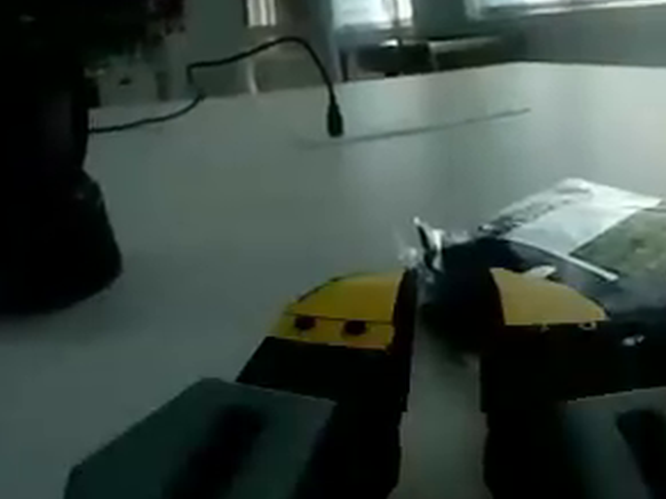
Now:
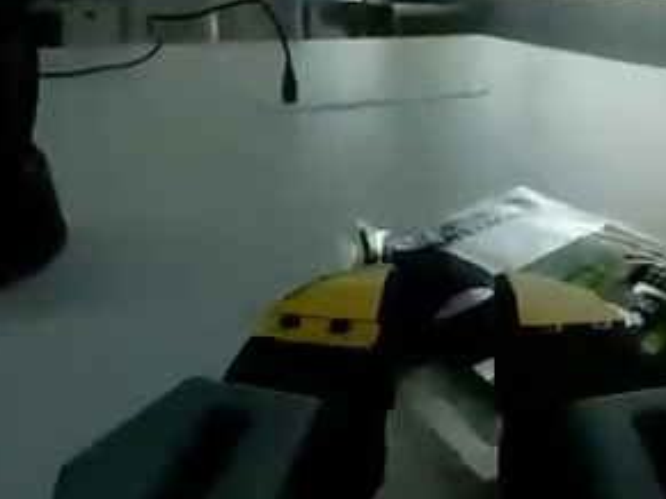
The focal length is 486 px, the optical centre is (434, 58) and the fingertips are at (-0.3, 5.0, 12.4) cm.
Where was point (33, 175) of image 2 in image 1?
[84, 202]
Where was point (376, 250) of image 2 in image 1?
[435, 244]
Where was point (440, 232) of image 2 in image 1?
[497, 223]
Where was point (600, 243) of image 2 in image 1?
[656, 216]
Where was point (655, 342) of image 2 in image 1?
out of view
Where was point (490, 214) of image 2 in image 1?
[544, 203]
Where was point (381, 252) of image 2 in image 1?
[439, 246]
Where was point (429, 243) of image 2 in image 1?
[486, 234]
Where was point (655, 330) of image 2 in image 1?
out of view
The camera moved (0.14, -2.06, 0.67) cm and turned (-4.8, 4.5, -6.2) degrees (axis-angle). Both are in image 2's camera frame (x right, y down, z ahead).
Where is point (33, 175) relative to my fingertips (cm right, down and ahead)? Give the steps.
Match in image 1: (84, 202)
Lens distortion: too large to triangulate
Depth by eye: about 16.7 cm
Right of the camera: about -19.2 cm
Down from the camera: about 5.6 cm
Offset = (right, down, depth) - fingertips = (-19.2, 5.6, 16.7) - (-0.3, 5.0, 12.4) = (-18.9, 0.6, 4.3) cm
Would the fingertips close on that exact spot? no
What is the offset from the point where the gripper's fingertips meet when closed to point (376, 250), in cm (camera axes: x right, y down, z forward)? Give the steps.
Match in image 1: (435, 244)
Lens distortion: small
Without the rotation = (435, 244) rotated by (4.8, -4.5, 6.2) degrees = (380, 196)
Parallax in y = 196 - 250 = -54 px
Pixels from centre = 196 - 58 = 138 px
Depth = (focal length * move down - pixels from centre * move ahead) / parallax = (486 * (-2.06) - 138 * 0.67) / (-54) = (-1001.16 - 92.46) / (-54) = -1093.62 / (-54) = 20.3 cm
Right of the camera: about -2.6 cm
Down from the camera: about 8.5 cm
Offset = (right, down, depth) - fingertips = (-2.6, 8.5, 20.3) - (-0.3, 5.0, 12.4) = (-2.3, 3.5, 7.9) cm
Would the fingertips close on that exact spot? no
